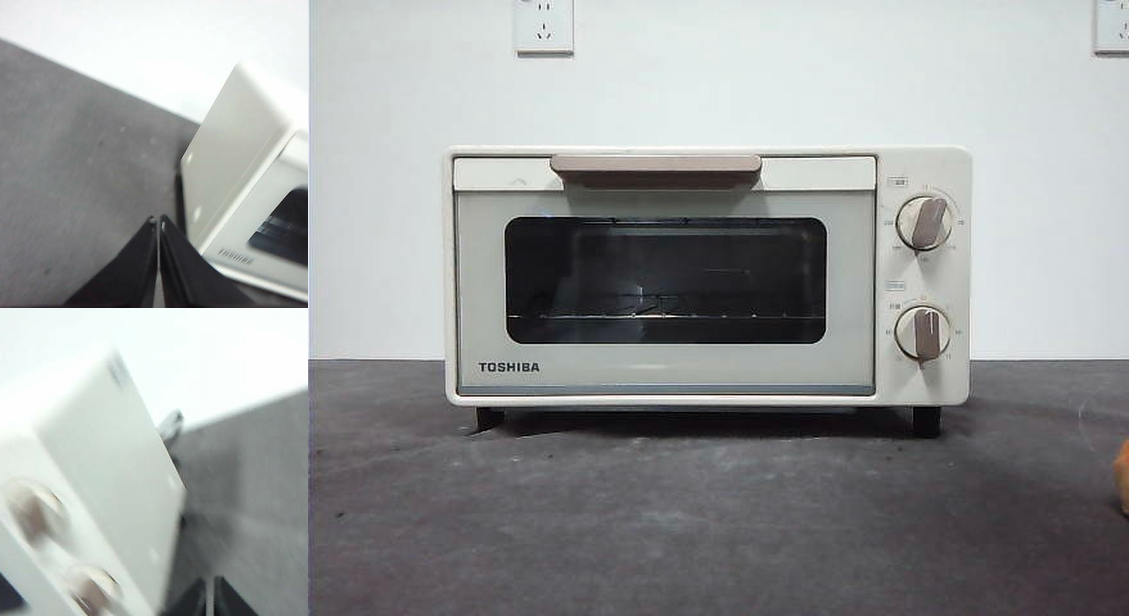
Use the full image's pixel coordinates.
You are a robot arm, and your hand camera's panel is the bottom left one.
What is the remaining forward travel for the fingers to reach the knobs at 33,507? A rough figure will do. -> about 13 cm
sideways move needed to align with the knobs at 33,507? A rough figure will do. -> 11 cm left
